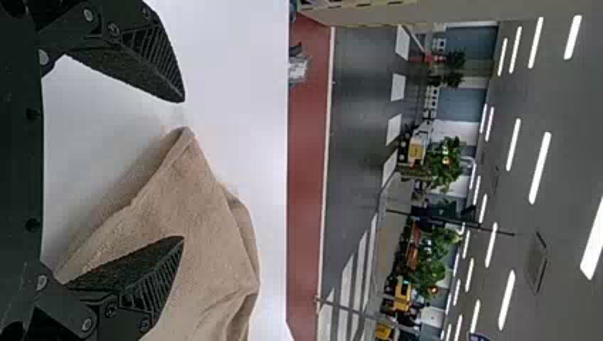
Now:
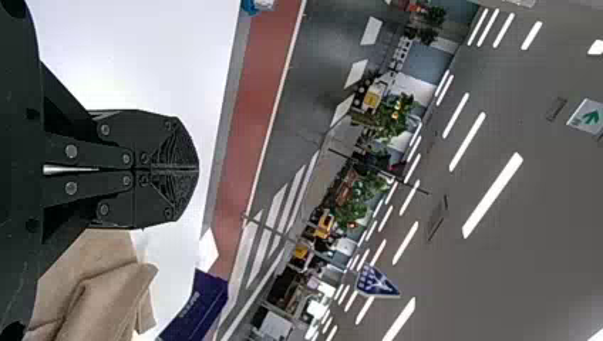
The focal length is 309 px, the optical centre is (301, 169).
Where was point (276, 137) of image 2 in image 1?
[332, 206]
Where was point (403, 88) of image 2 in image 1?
[444, 133]
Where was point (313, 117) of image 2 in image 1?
[363, 181]
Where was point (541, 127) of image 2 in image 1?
out of view
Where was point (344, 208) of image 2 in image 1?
[419, 271]
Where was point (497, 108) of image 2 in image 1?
[559, 125]
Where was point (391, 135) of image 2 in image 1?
[448, 181]
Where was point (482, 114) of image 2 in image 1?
[547, 134]
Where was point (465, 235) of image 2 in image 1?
[588, 275]
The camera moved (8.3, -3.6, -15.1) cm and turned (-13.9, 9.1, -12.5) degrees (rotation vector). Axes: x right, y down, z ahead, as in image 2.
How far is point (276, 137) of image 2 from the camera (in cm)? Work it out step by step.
Match in image 1: (332, 206)
Lens distortion: small
With the camera's turn undone = (332, 206) rotated by (13.9, -9.1, 12.5) degrees = (282, 132)
Shift in x = 282 - 276 = 6 px, too small to triangulate
Estimated depth ≈ 373.7 cm
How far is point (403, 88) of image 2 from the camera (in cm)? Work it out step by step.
Match in image 1: (444, 133)
Lens distortion: small
With the camera's turn undone = (444, 133) rotated by (13.9, -9.1, 12.5) degrees = (406, 85)
Shift in x = 406 - 403 = 3 px, too small to triangulate
Estimated depth ≈ 1397.2 cm
